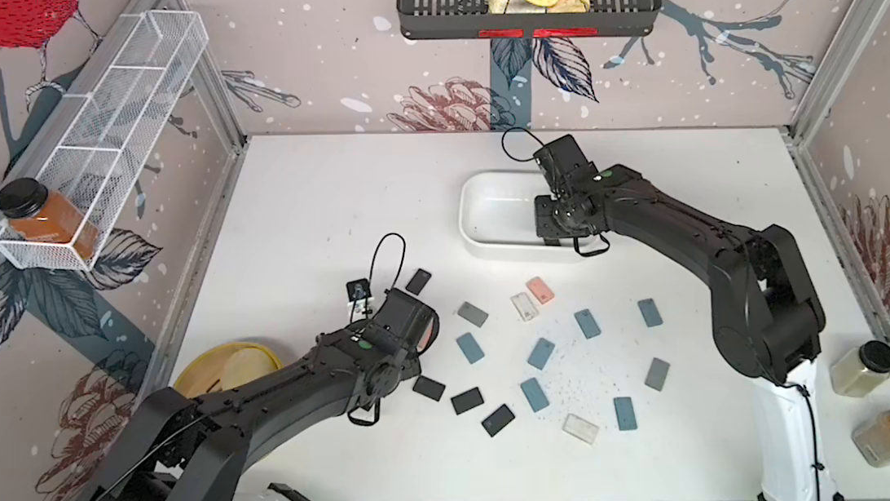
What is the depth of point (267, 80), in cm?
118.6
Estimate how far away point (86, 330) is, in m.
0.83
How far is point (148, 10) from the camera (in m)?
0.93
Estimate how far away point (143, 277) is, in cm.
96.3
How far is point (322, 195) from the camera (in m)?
1.15
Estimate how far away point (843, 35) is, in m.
1.08
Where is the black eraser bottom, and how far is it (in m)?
(495, 422), 0.856 m
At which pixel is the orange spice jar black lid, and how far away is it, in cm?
(35, 213), 60.7 cm
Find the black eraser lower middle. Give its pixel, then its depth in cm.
(462, 403), 87.3 cm
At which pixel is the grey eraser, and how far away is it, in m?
(473, 314), 0.969 m
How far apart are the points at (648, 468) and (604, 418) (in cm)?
8.7
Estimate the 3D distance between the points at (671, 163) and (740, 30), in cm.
28.1
